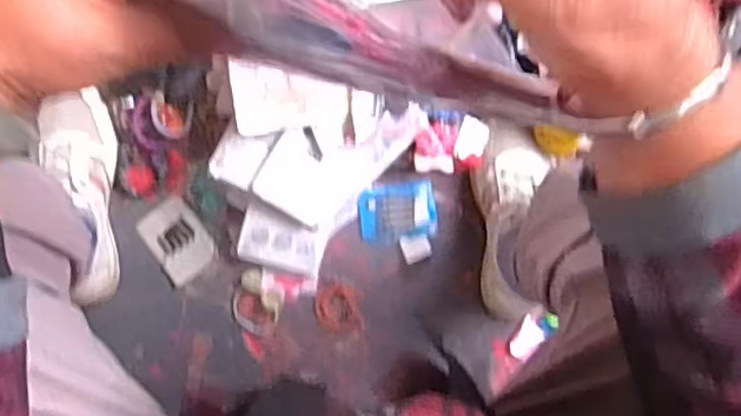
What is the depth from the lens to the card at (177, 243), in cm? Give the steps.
Edges: (154, 206), (202, 274)
Physical span parallel to the image plane ~ 9.5 cm
Span in pixels = sqrt((202 - 154)**2 + (274 - 206)**2) = 83 px
Focal length ~ 700 px
Distance from the camera = focal length * physical span / span in pixels = 700 * 9.5 / 83 = 80.1 cm
